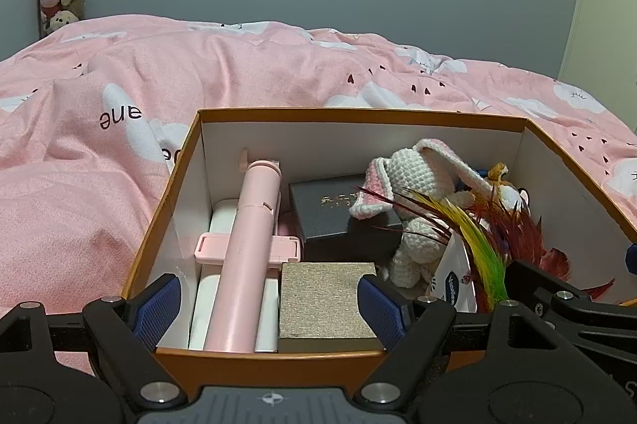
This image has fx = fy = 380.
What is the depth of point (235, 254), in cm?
22.3
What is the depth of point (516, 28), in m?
1.817
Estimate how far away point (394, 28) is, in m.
1.894
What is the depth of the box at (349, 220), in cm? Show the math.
Real span ~ 7.5 cm
Edge pixels: (296, 229), (395, 214)
Span in pixels = sqrt((395 - 296)**2 + (229 - 214)**2) = 100 px
Distance from the camera = focal length * real span / span in pixels = 380 * 7.5 / 100 = 28.5 cm
